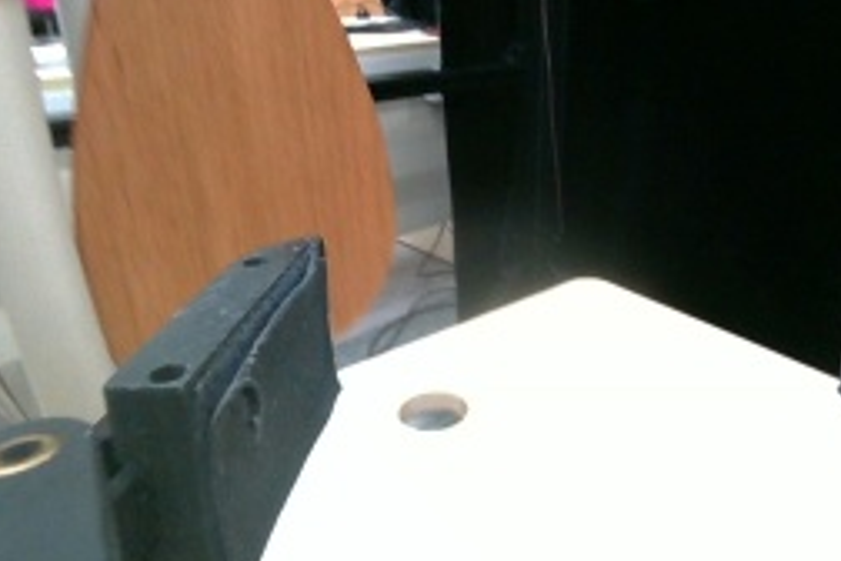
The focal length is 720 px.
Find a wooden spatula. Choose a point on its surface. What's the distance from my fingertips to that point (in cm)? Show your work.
Where the fingertips would meet: at (588, 275), depth ≈ 11.2 cm
Wooden spatula: at (228, 138), depth ≈ 15.2 cm
Forward = object depth - fingertip depth = 15.2 - 11.2 = 4.0 cm
Right of the fingertips ≈ -7.2 cm
Down from the fingertips ≈ -2.7 cm
Distance = sqrt(forward^2 + right^2 + down^2) = sqrt(4.0^2 + (-7.2)^2 + (-2.7)^2) = 8.7 cm
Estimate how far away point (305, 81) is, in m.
0.160
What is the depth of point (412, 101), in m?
1.732
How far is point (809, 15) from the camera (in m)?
1.147
